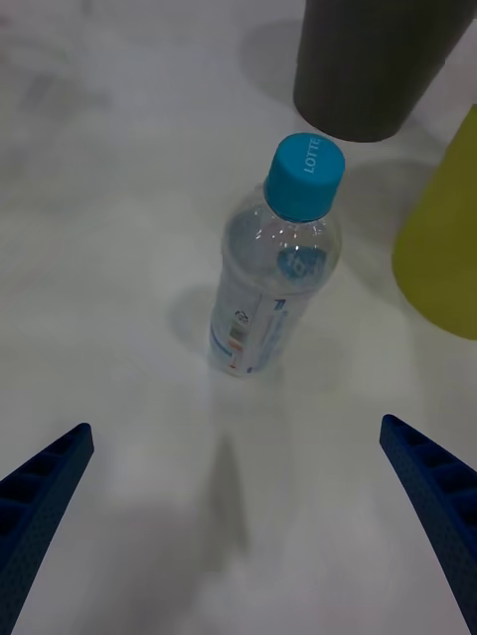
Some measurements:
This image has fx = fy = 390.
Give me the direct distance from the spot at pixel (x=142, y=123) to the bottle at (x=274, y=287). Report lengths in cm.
37 centimetres
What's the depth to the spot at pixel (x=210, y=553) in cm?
27 centimetres
